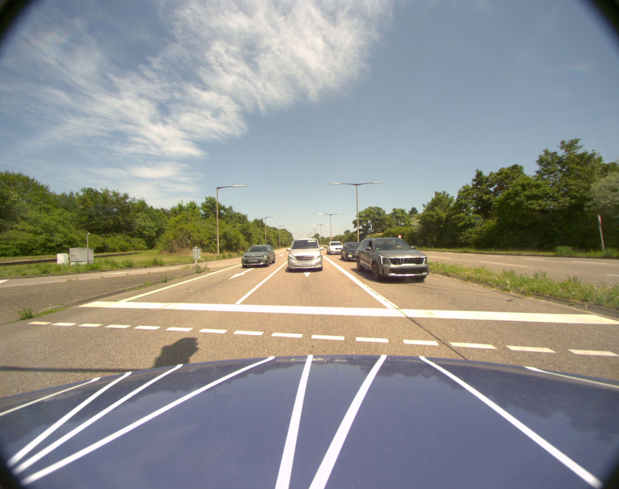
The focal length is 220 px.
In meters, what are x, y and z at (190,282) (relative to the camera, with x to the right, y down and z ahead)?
(-5.63, 1.68, 10.18)

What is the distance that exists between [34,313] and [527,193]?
31.4m

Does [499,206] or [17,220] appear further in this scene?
[17,220]

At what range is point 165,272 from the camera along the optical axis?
14783 mm

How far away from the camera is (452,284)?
7829mm

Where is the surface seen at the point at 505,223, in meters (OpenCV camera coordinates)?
(22.55, -2.67, 25.13)

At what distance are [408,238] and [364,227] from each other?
32.9m

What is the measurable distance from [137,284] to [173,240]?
23.6 m

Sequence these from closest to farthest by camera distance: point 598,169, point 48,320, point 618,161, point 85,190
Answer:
point 48,320
point 618,161
point 598,169
point 85,190

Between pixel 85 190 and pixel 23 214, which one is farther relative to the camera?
pixel 85 190

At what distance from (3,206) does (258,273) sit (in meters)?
39.3

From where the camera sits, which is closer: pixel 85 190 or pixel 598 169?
pixel 598 169

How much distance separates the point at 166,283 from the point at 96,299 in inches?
111

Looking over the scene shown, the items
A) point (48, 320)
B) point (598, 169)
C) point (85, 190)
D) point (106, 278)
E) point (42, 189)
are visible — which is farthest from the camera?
point (85, 190)

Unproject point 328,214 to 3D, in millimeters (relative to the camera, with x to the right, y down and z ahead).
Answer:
(4604, -8493, 56458)

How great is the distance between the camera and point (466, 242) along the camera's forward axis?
95.6 ft

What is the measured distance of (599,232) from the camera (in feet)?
58.0

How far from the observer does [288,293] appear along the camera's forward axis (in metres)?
7.34

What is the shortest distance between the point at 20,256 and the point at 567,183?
59993 millimetres

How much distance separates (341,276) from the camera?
1038 cm

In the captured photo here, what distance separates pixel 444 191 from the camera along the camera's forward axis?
108 feet

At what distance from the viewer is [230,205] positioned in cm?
4067

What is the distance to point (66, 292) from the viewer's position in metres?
8.02
